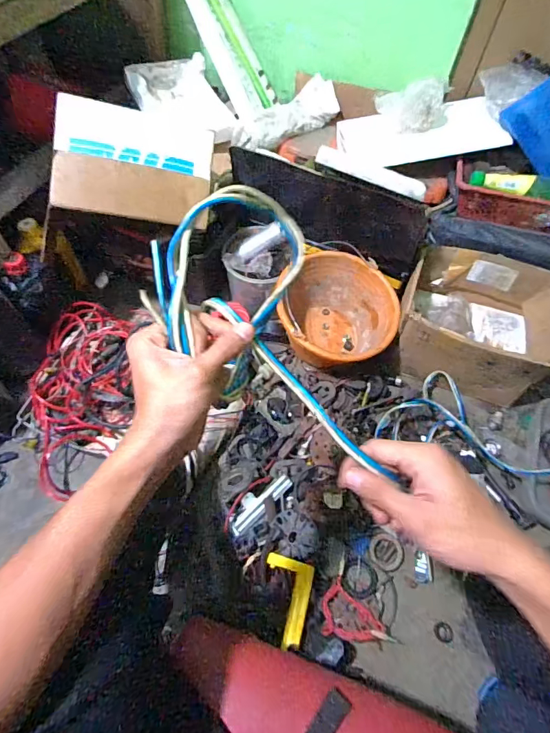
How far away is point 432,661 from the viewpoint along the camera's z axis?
720 millimetres

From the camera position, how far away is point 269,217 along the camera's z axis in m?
0.888

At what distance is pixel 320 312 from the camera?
1.006m

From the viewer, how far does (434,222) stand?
0.884m

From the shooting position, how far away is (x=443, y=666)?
716 mm

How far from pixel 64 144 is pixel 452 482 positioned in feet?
2.394

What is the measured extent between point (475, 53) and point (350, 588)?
1108 mm

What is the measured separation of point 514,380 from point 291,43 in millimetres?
897

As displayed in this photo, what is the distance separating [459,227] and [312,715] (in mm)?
844

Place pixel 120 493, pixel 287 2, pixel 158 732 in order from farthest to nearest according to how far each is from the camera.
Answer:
pixel 287 2 → pixel 158 732 → pixel 120 493

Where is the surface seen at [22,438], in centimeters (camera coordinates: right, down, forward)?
(-48.4, 13.2, 82.0)

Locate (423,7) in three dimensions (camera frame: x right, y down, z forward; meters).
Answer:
(0.295, -0.713, 0.746)

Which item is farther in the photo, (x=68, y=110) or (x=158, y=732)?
(x=68, y=110)

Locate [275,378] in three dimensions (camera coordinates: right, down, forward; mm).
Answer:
(1, 19, 920)

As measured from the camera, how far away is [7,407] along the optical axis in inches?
33.54

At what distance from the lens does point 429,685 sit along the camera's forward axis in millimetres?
706

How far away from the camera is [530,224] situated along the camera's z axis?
2.738ft

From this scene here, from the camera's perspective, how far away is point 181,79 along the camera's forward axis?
3.141 ft

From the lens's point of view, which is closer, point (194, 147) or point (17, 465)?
point (194, 147)

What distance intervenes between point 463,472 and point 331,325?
70.4cm

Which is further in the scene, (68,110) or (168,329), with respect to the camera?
(68,110)

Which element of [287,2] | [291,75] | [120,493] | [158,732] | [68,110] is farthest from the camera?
[291,75]

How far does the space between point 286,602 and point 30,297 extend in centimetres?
74.2
